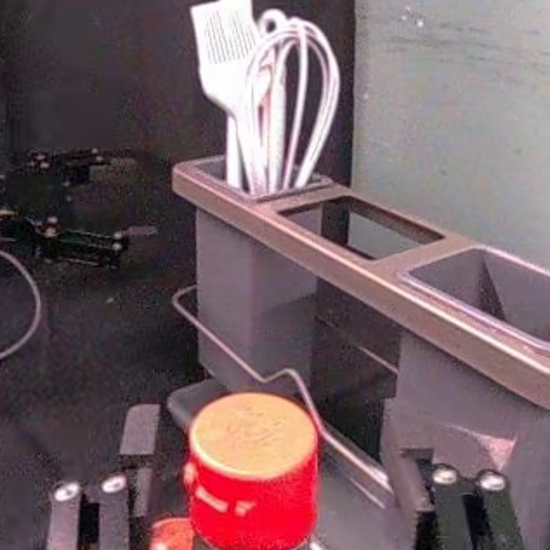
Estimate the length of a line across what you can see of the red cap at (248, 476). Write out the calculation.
Real size ≈ 2.9 cm
Edge pixels: (186, 476), (318, 476)
Size in pixels = 318 − 186 = 132 px
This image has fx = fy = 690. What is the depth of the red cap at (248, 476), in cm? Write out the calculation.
Distance = focal length × real size ÷ size in pixels = 690 × 2.9 ÷ 132 = 15.2 cm
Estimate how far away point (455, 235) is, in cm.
28.4
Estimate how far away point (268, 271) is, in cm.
33.8
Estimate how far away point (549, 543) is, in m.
0.238
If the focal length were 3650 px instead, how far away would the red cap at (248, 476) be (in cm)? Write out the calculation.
Distance = focal length × real size ÷ size in pixels = 3650 × 2.9 ÷ 132 = 80.2 cm
